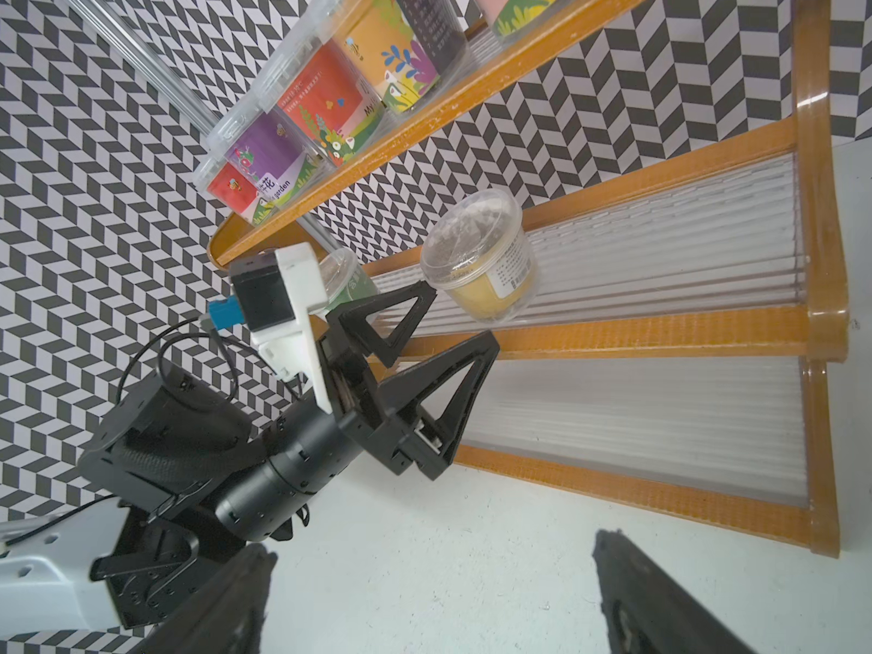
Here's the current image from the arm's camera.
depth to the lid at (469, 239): 248 millimetres
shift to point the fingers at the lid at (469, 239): right: 36 millimetres and up: 34 millimetres
